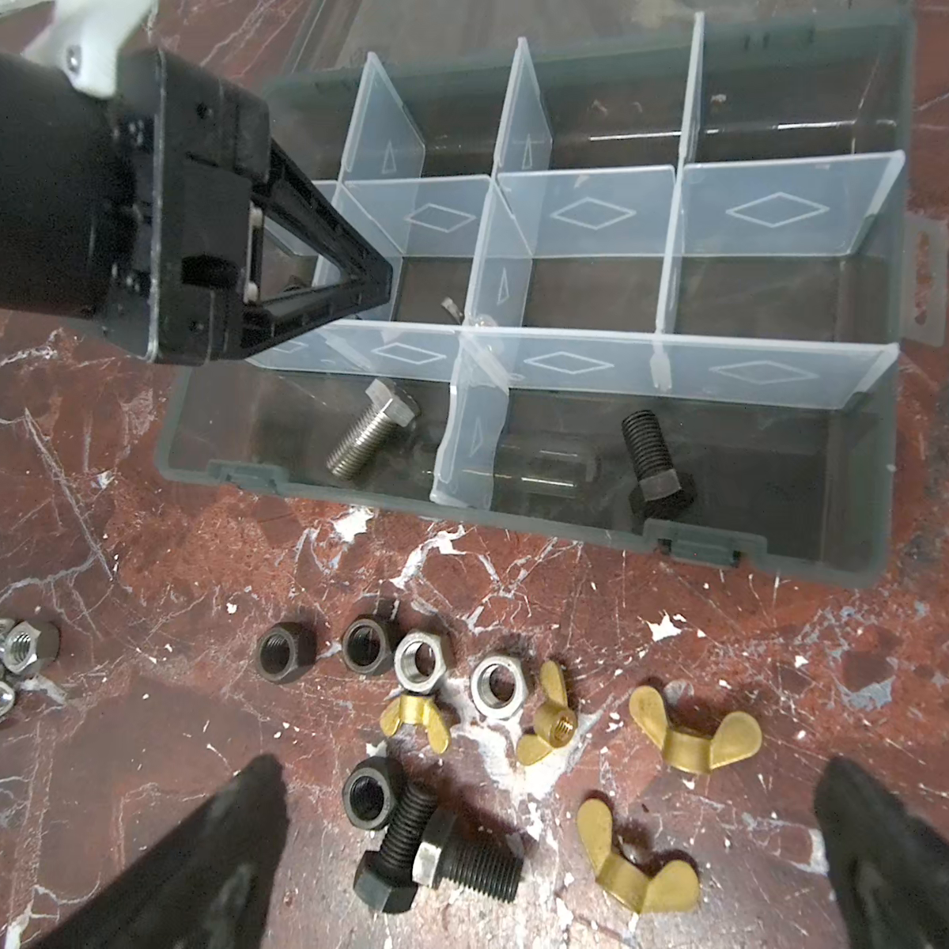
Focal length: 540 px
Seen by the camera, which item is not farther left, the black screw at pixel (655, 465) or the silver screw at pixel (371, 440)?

The black screw.

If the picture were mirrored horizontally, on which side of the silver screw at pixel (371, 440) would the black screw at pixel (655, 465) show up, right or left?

Left.

